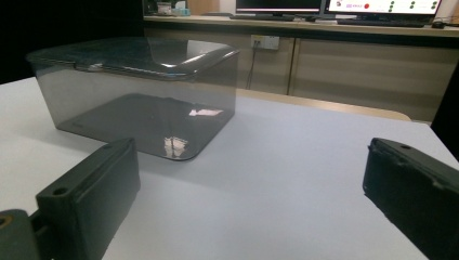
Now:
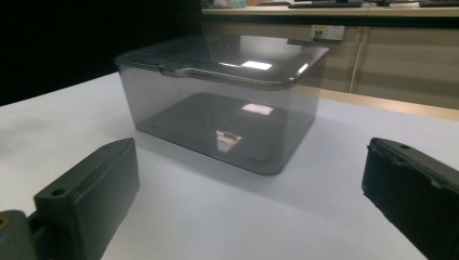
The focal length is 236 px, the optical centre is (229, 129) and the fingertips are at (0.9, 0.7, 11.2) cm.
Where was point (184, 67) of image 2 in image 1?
[97, 63]
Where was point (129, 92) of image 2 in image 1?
[47, 91]
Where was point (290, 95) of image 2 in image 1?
[200, 89]
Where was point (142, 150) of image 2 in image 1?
[62, 147]
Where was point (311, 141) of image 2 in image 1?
[229, 132]
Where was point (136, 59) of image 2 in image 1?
[51, 55]
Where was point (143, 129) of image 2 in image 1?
[65, 128]
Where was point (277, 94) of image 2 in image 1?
[184, 86]
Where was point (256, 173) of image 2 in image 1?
[170, 160]
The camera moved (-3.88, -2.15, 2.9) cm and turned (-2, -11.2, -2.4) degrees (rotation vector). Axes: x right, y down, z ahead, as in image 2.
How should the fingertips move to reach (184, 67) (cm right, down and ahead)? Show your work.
In image 1: (97, 63)
Lens distortion: small
Without the rotation = (97, 63) rotated by (2, 11.2, 2.4) degrees = (154, 56)
Disparity in x = 154 - 184 = -30 px
Pixels from centre = 154 - 229 = -75 px
Depth = (focal length * move right - pixels from centre * move ahead) / disparity = (236 * (-3.88) - (-75) * 2.9) / (-30) = (-915.68 - (-217.5)) / (-30) = -698.18 / (-30) = 23.3 cm
Right of the camera = (x - centre x) * depth / focal length = (184 - 229) * 23.3 / 236 = -4.4 cm
Down from the camera = (y - centre y) * depth / focal length = (67 - 129) * 23.3 / 236 = -6.1 cm
From the fingertips = (right, down, depth) - fingertips = (-4.4, -6.1, 23.3) - (0.9, 0.7, 11.2) = (-5.3, -6.8, 12.1) cm
Between the fingers? no
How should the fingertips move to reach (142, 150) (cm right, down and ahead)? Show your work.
In image 1: (62, 147)
Lens distortion: small, but there's too little parallax to triangulate reliably
Estimated depth ~ 29.4 cm
Right of the camera = (x - centre x) * depth / focal length = (142 - 229) * 29.4 / 236 = -10.8 cm
Down from the camera = (y - centre y) * depth / focal length = (150 - 129) * 29.4 / 236 = 2.6 cm
From the fingertips = (right, down, depth) - fingertips = (-10.8, 2.6, 29.4) - (0.9, 0.7, 11.2) = (-11.7, 1.9, 18.2) cm
Between the fingers? no
